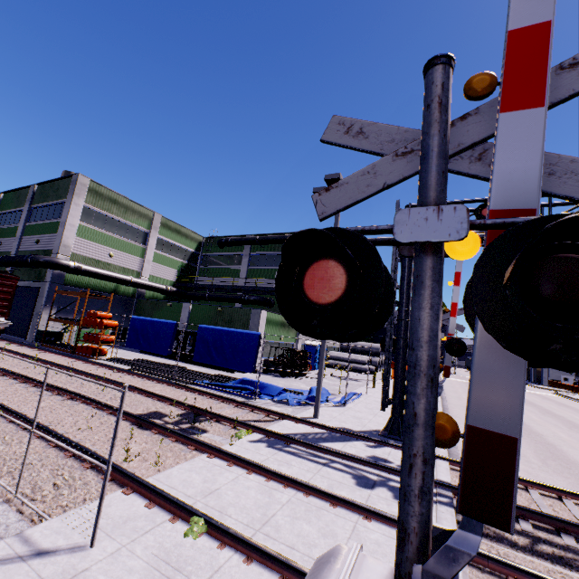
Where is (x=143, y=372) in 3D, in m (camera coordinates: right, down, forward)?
(-8.58, 4.86, 17.00)

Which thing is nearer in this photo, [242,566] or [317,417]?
[242,566]

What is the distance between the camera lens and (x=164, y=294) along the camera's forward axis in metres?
33.3

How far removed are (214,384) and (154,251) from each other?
23183mm

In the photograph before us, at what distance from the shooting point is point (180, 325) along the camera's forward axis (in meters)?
27.6

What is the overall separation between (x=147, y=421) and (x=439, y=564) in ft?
28.1

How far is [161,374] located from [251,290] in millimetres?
18653

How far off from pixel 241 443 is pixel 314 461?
6.70 ft

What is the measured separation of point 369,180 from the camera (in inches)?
90.7

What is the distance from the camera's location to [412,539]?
5.15ft

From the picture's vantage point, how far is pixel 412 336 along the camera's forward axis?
1790 mm

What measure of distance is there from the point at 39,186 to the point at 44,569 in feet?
122

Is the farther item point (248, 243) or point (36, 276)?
point (248, 243)

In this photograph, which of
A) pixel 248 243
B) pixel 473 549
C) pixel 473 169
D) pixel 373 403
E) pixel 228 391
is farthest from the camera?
pixel 248 243

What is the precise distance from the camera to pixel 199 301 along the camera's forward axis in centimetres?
3816

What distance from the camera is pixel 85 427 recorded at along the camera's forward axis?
7.65 m

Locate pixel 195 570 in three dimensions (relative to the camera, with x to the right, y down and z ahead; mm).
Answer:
(-1183, 3548, 3656)

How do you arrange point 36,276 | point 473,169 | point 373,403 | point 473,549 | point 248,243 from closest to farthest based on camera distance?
point 473,549, point 473,169, point 373,403, point 36,276, point 248,243

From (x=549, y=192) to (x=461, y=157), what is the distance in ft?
1.89

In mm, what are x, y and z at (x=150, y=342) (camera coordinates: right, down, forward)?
(-8260, 3148, 17219)

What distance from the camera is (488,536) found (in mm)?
5594

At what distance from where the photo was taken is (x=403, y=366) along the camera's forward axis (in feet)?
34.9

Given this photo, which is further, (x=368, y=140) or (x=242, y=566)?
(x=242, y=566)
